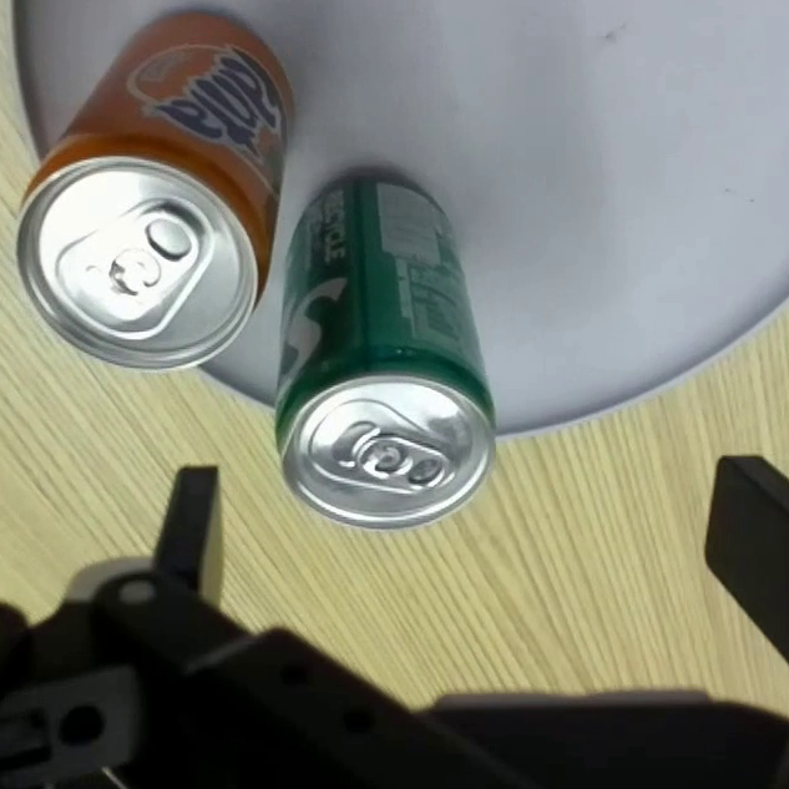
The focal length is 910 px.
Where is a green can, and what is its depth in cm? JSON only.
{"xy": [385, 306], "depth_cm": 23.1}
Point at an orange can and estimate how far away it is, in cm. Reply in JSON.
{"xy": [168, 193], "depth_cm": 19.0}
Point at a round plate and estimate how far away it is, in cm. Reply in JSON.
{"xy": [648, 168], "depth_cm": 28.9}
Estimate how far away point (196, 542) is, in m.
0.129
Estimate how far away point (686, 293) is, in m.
0.312
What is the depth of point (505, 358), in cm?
33.1
